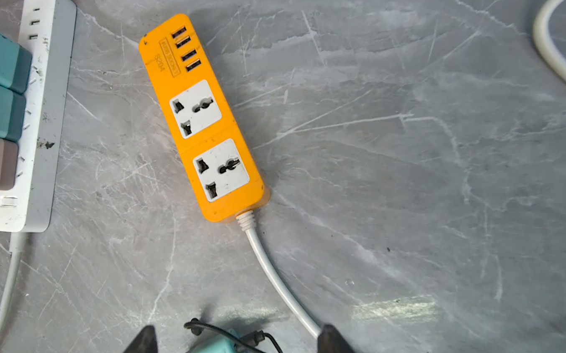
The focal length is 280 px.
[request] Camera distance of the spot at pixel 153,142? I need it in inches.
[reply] 9
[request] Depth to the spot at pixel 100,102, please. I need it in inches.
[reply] 10
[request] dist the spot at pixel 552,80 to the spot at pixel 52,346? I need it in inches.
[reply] 17
